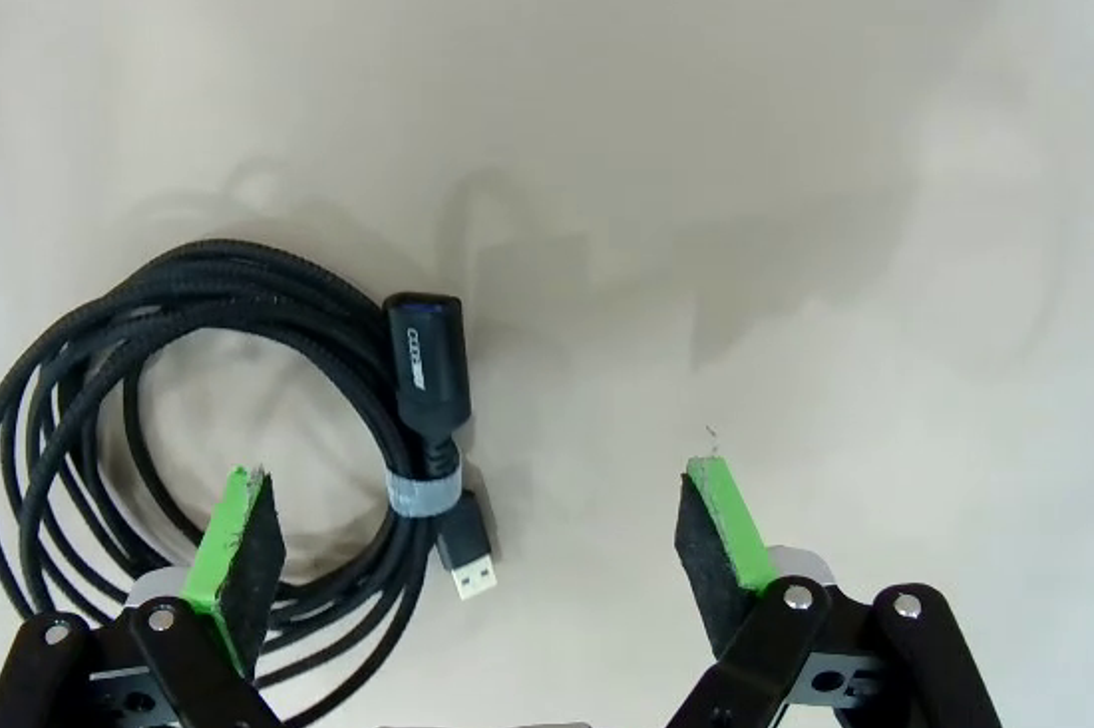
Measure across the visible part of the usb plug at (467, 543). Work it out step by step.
Actual span: about 1.4 cm
Opposite edges: (438, 551), (488, 538)
Span in the image = sqrt((488 - 438)^2 + (551 - 538)^2) = 52 px
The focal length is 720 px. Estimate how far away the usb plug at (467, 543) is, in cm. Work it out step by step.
Distance from the camera = focal length * actual span / span in the image = 720 * 1.4 / 52 = 19.4 cm
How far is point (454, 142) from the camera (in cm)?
16.5
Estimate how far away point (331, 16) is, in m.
0.15
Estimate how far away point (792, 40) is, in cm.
15.3
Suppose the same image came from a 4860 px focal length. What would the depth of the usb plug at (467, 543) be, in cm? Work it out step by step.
Distance from the camera = focal length * actual span / span in the image = 4860 * 1.4 / 52 = 130.8 cm
